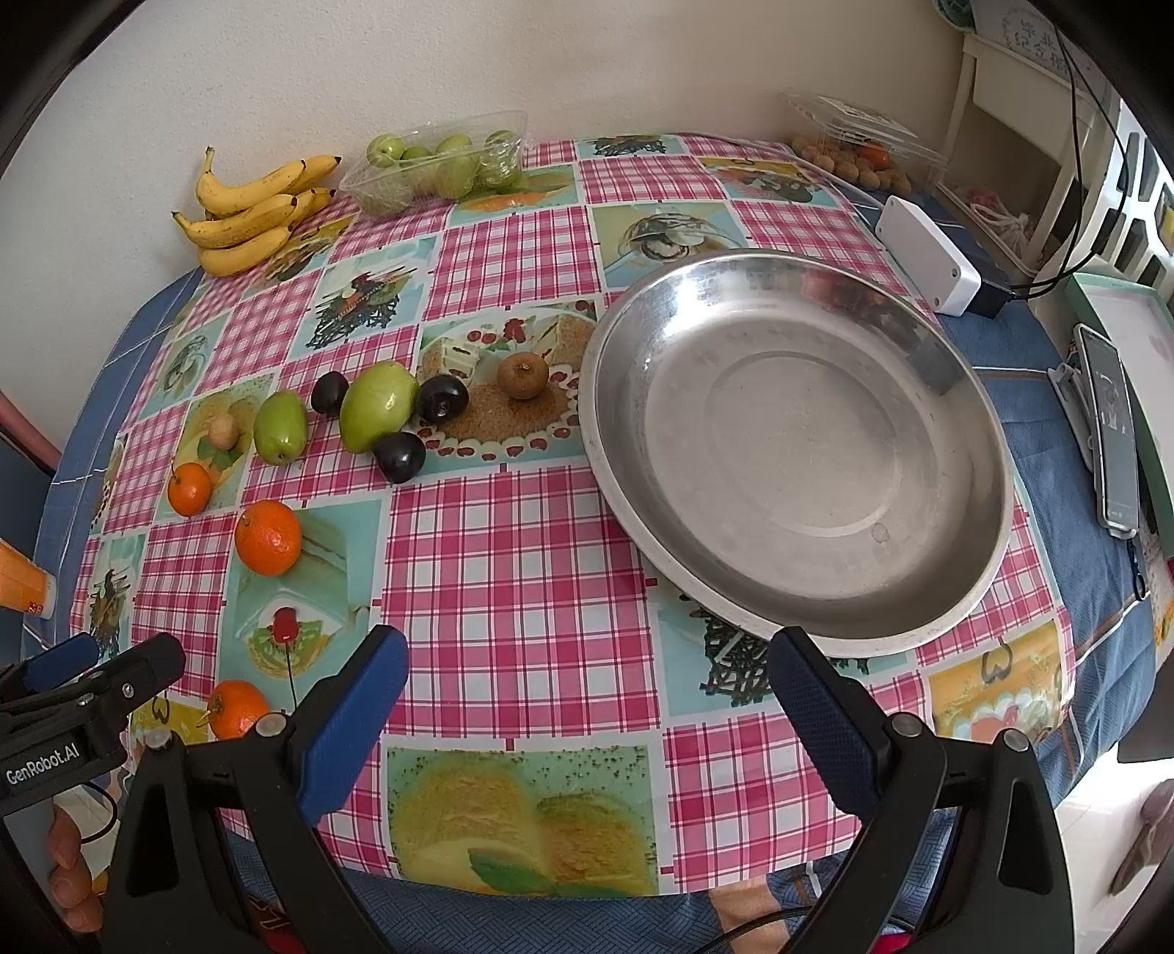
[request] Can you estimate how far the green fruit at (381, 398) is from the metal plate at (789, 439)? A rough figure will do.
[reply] They're about 21 cm apart.
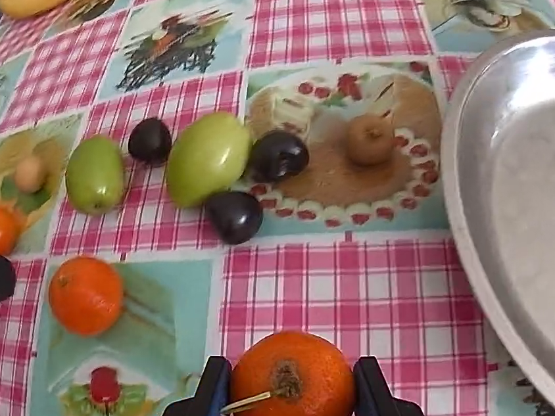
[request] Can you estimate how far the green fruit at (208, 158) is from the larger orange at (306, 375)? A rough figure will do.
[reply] They're about 12 cm apart.
